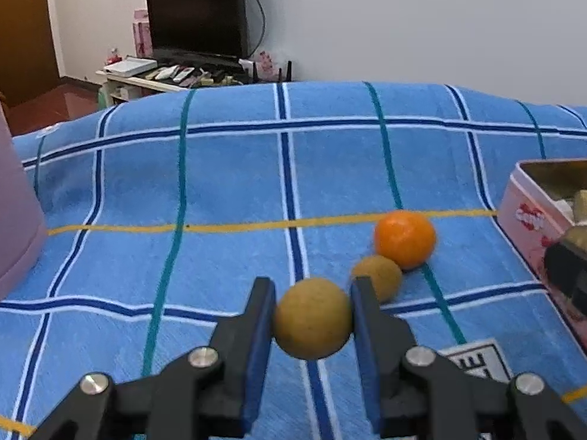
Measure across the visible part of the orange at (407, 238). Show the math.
Physical size ≈ 3.7 cm
Opposite edges: (378, 221), (431, 253)
Size in pixels = √((431 − 378)² + (253 − 221)²) = 62 px
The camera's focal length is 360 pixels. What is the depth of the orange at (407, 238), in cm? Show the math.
Depth = focal length × physical size ÷ size in pixels = 360 × 3.7 ÷ 62 = 21.5 cm
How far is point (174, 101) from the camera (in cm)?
28.8
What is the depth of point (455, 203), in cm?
26.7
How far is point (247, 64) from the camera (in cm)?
149.8
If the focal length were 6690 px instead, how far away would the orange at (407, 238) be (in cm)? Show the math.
Depth = focal length × physical size ÷ size in pixels = 6690 × 3.7 ÷ 62 = 399.2 cm
